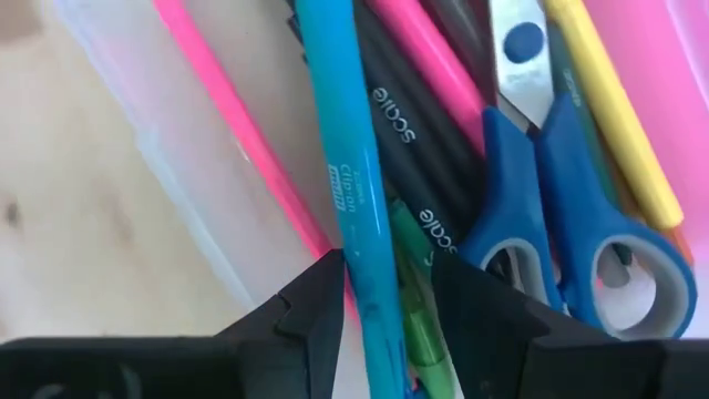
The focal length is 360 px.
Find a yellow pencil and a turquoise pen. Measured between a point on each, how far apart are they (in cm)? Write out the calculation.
Yellow pencil: at (615, 111), depth ≈ 10.6 cm
Turquoise pen: at (349, 188), depth ≈ 9.3 cm
Gap across the image ≈ 8.2 cm
Depth gap = 10.6 - 9.3 = 1.3 cm
Straight-line distance = sqrt(gap across the image^2 + depth gap^2) = sqrt(8.2^2 + 1.3^2) = 8.3 cm
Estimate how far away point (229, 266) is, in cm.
12.4
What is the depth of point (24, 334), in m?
0.123
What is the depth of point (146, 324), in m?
0.125
